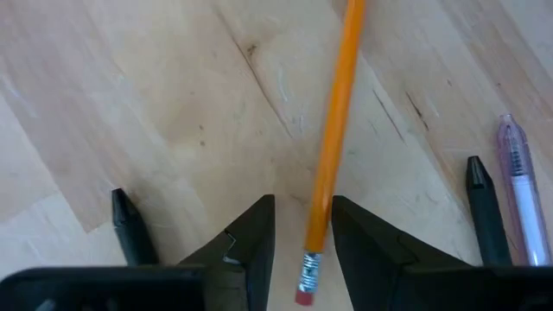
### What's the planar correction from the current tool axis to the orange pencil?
1.3 cm to the right, 3.3 cm up.

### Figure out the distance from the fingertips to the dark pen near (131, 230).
Approx. 6.4 cm.

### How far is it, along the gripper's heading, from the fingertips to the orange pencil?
Approx. 1.1 cm.

